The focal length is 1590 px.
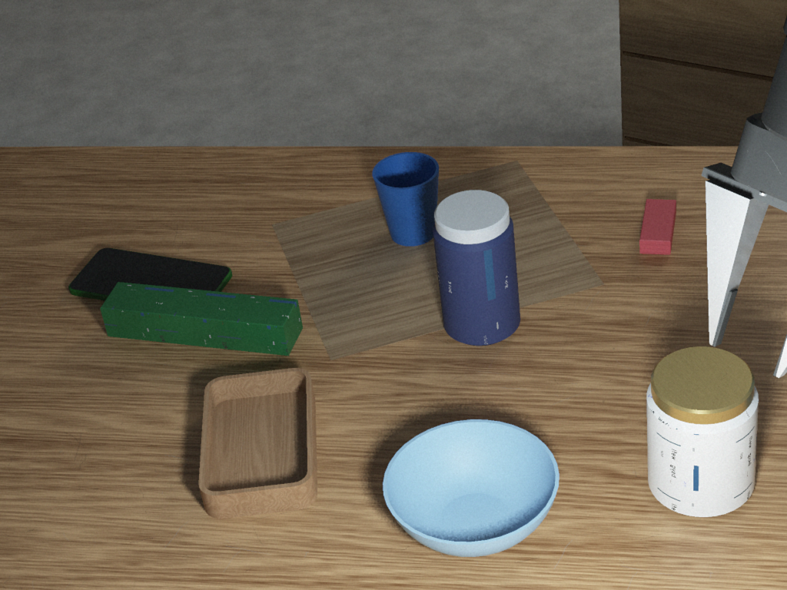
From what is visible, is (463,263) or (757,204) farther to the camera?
(463,263)

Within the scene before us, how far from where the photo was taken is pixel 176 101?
339.3 cm

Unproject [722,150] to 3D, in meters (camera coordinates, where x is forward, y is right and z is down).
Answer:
(1.704, 0.352, -0.154)

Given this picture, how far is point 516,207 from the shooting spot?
1661 millimetres

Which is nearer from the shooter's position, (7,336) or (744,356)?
(744,356)

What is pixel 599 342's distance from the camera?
58.15 inches

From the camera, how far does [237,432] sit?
1428 millimetres

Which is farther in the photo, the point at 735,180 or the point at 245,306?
the point at 245,306

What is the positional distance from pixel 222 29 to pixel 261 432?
7.660ft

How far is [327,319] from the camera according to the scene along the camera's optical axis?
1547mm

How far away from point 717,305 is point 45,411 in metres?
0.750

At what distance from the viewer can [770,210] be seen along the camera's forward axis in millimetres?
1611

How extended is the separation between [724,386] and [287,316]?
0.445 m

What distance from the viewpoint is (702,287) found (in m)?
1.524

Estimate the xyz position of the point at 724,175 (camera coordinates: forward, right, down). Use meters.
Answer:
(0.929, 0.193, -0.070)

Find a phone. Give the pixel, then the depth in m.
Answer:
(144, 273), 1.628 m

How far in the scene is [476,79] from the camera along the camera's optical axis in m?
3.328

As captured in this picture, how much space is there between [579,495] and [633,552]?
3.05 inches
